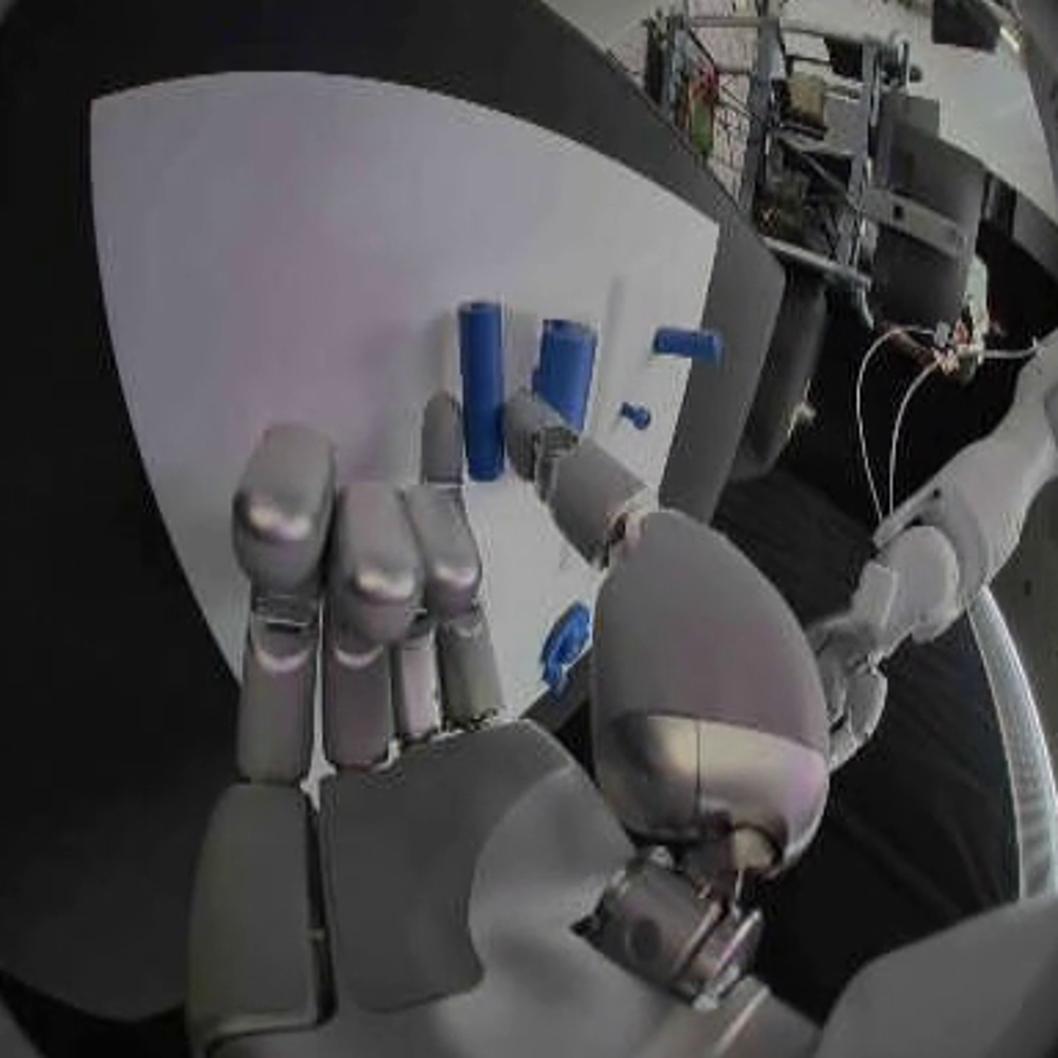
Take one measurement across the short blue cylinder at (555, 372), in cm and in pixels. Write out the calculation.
Actual span: about 2.4 cm
Edge pixels: (536, 370), (591, 378)
Span in the image = sqrt((591 - 536)^2 + (378 - 370)^2) = 56 px
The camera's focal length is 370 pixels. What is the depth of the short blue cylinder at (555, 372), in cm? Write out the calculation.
Depth = focal length * actual span / span in the image = 370 * 2.4 / 56 = 15.9 cm
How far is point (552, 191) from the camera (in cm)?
14.2
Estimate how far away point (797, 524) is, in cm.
201.4
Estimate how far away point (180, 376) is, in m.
0.080
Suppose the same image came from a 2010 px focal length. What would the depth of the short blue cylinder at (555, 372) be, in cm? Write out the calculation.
Depth = focal length * actual span / span in the image = 2010 * 2.4 / 56 = 86.1 cm
